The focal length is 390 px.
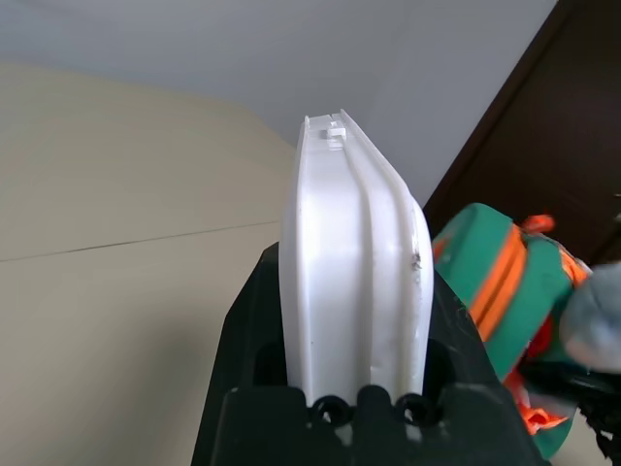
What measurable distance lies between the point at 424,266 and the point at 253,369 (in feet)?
0.122

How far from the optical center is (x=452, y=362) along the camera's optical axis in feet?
0.234

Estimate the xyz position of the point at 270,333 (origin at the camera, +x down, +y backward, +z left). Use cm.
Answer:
(2.0, -7.9, 0.9)

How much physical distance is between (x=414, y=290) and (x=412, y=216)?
0.014 m

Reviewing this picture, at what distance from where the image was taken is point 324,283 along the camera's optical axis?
0.072m

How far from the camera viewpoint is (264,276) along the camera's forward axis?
97mm

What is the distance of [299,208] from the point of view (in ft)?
0.250

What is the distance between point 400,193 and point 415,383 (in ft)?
0.122

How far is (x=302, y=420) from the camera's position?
2.33 inches

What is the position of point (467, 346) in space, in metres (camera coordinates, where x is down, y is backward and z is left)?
(0.022, -0.075, -0.030)

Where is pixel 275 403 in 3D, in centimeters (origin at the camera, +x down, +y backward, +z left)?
(2.7, -6.2, 0.6)

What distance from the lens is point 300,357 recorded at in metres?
0.073

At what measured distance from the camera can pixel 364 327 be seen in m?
0.073

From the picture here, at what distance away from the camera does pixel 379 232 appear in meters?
0.072

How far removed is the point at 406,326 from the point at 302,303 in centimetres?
2.0

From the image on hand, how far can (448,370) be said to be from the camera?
0.234 ft

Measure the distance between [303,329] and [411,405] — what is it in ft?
0.075

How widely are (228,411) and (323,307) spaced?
0.024 m
